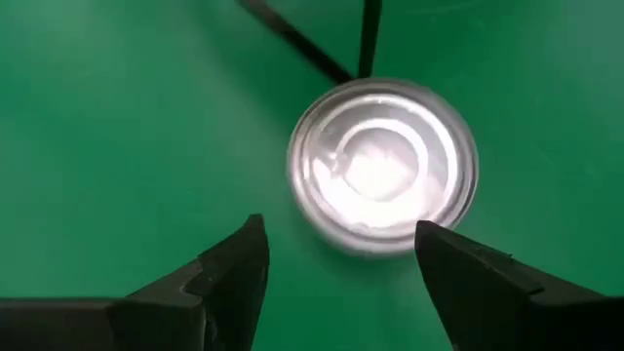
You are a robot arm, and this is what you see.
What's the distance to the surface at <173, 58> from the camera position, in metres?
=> ~0.204 m
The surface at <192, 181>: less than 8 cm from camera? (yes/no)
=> no
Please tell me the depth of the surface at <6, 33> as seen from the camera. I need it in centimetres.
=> ~21.5 cm
